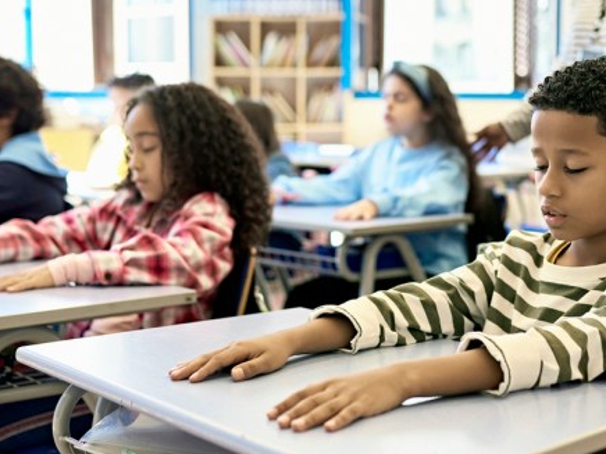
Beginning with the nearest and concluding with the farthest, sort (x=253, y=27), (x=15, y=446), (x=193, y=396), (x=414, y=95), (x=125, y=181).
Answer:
(x=193, y=396) → (x=15, y=446) → (x=125, y=181) → (x=414, y=95) → (x=253, y=27)

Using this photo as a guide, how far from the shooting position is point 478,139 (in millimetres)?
2816

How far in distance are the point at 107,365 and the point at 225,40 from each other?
5810 mm

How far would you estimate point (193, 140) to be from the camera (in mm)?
2175

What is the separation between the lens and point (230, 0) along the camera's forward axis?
22.8 feet

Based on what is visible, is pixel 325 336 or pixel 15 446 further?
pixel 15 446

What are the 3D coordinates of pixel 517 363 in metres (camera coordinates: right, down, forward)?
(0.22, 0.14, 1.17)

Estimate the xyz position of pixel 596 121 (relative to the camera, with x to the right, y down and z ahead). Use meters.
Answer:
(0.35, -0.13, 1.32)

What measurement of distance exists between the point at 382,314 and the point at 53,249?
1.09 metres

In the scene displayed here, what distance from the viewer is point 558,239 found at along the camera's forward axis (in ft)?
4.78

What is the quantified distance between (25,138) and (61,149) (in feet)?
11.0

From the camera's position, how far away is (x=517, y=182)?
5.17m

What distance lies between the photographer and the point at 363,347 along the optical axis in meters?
1.37

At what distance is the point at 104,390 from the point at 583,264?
1.96 ft

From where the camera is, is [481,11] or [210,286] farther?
[481,11]

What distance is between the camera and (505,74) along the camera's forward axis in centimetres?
772

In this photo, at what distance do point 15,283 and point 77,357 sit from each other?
0.63 meters

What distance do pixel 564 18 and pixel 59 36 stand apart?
3333 mm

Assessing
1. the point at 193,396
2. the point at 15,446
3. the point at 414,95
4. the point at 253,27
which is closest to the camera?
the point at 193,396

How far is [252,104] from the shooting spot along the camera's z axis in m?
4.06

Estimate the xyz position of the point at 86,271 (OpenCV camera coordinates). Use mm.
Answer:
(-370, 76, 1960)

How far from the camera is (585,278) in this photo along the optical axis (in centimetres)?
136

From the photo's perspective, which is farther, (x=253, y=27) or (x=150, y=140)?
(x=253, y=27)
